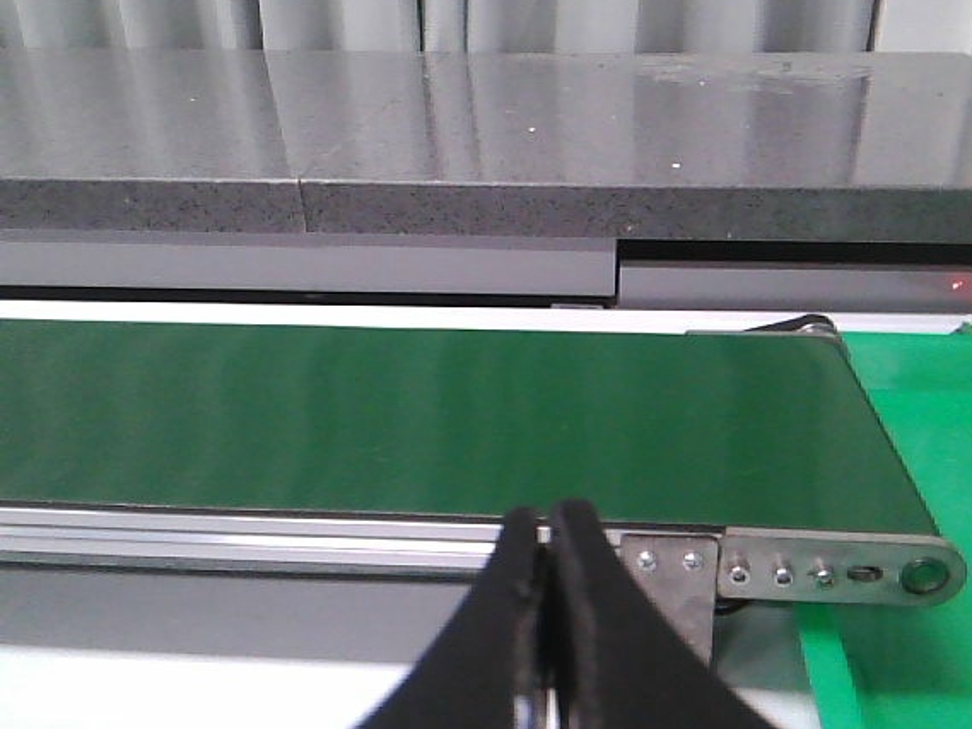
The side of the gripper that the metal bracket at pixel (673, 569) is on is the right.
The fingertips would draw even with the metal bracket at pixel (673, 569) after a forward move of 0.153m.
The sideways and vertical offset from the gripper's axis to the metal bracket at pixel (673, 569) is 0.043m right and 0.109m down.
